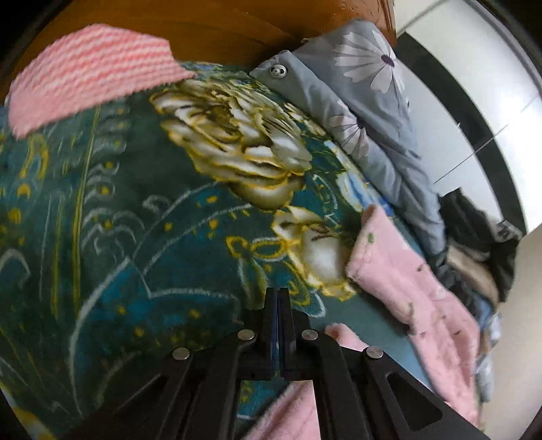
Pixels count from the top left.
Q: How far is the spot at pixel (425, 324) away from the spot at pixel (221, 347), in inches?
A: 10.4
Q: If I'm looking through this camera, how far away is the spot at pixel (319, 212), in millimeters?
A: 217
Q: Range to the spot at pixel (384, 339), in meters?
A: 0.182
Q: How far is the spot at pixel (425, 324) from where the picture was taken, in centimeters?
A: 20.1
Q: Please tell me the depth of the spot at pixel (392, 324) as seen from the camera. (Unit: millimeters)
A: 203
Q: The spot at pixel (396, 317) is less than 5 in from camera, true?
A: no
